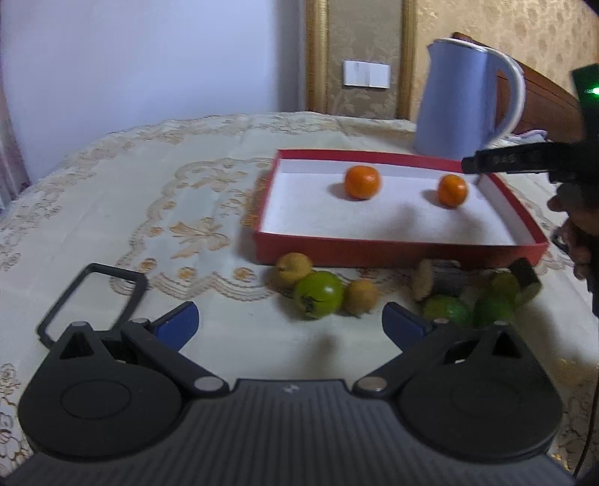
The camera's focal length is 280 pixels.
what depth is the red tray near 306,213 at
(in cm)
It's roughly 30.4 centimeters from the lens.

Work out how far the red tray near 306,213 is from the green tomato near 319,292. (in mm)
Looks like 134 millimeters.

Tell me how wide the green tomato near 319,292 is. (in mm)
Somewhere near 36 millimeters.

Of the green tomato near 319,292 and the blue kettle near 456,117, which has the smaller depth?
The nearer one is the green tomato.

